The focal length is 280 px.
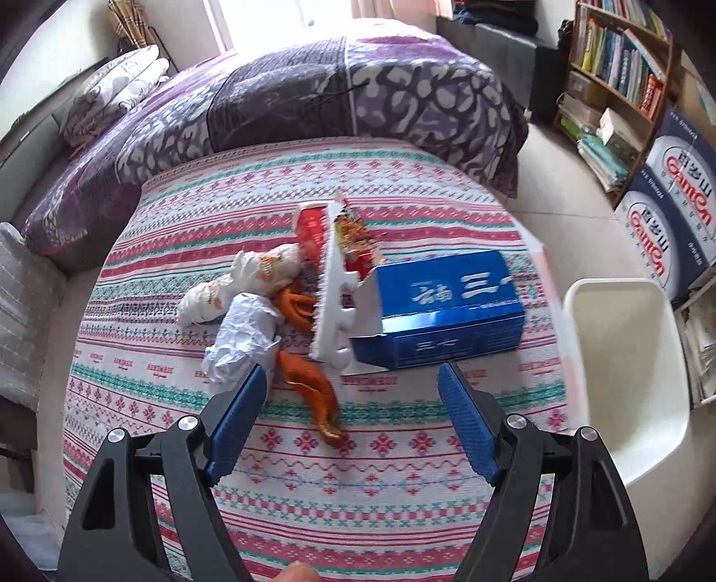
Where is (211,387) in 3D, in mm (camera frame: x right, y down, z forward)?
(-123, 80, 210)

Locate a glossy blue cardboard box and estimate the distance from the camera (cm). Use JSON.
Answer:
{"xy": [443, 309], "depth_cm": 18.2}

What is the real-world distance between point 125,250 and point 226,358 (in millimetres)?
323

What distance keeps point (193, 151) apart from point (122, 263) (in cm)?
24.6

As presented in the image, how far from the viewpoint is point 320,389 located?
0.185 metres

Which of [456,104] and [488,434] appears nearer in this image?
[488,434]

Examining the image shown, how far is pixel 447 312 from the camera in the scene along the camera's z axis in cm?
18.1

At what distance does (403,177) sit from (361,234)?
0.133 metres

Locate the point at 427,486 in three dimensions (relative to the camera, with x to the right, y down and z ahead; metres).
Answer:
(0.052, 0.134, 0.156)

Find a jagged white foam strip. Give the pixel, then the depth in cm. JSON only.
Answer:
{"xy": [331, 287], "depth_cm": 18.8}

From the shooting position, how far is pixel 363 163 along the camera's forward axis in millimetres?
322

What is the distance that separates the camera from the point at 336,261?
0.197 m

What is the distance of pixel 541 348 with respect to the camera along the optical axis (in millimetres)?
188

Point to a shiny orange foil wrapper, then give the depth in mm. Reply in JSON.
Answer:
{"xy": [320, 396], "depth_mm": 181}

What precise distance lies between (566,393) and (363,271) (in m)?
0.198

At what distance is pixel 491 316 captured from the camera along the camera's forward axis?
17.2cm

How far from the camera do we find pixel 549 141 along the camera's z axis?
2.463 feet

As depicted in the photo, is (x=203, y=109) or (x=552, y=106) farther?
(x=552, y=106)

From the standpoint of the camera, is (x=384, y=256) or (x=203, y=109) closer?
(x=384, y=256)

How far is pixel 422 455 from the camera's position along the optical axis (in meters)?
0.169
